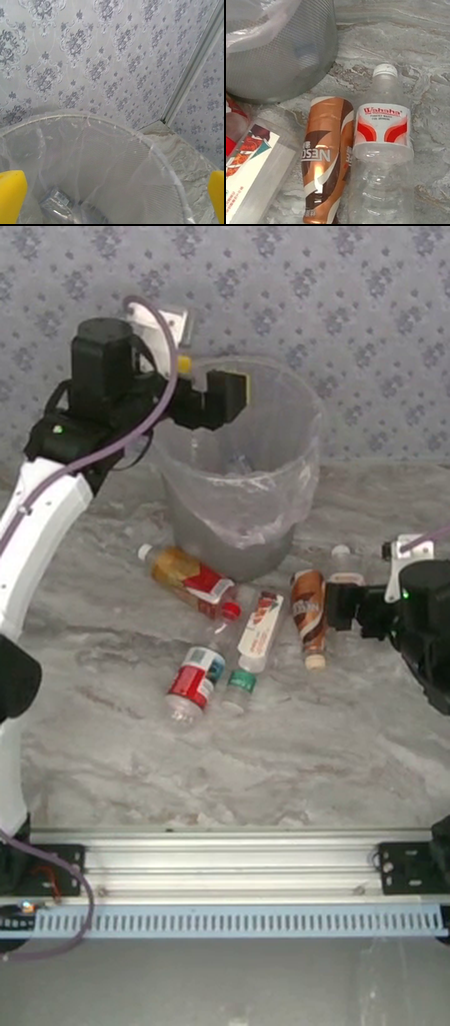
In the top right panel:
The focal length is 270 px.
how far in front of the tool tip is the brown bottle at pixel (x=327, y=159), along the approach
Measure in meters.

around 0.149 m

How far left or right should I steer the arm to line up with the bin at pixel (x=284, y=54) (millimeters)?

left: 57 mm

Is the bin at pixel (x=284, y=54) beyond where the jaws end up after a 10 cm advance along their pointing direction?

yes

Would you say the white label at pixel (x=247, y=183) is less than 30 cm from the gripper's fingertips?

yes

